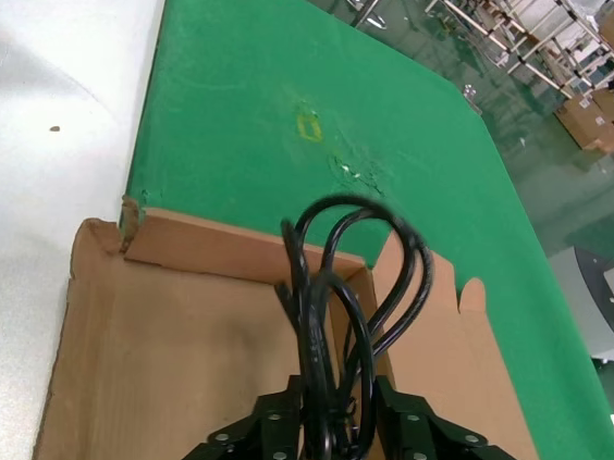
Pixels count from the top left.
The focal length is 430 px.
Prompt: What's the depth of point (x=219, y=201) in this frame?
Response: Depth: 0.362 m.

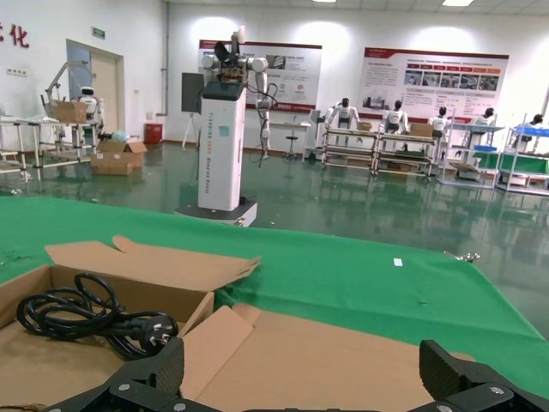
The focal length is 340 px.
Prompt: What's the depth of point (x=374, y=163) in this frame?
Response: Depth: 5.853 m.

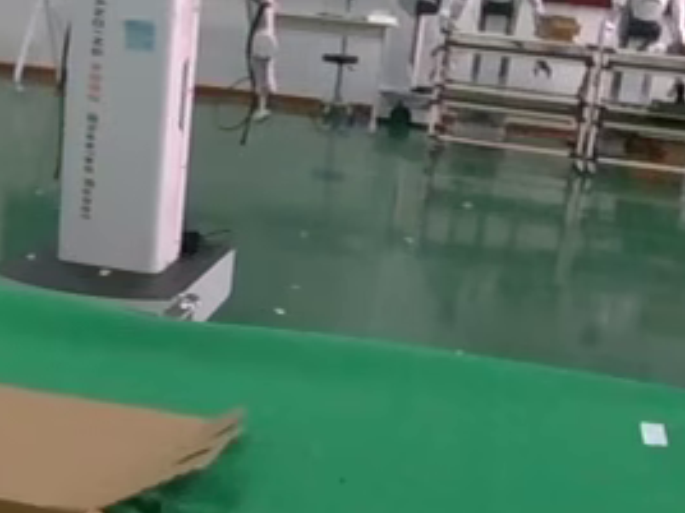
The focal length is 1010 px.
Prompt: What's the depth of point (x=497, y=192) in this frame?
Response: Depth: 5.257 m.

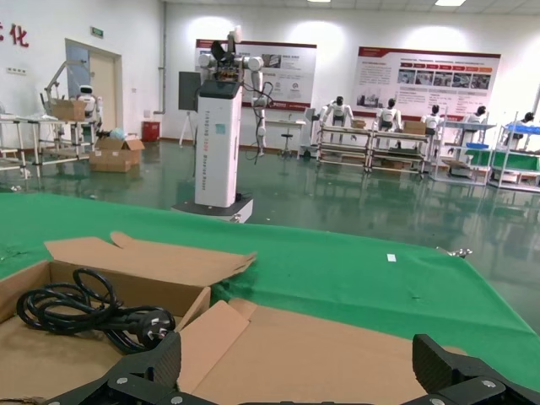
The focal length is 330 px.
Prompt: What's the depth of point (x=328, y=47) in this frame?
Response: Depth: 6.270 m.

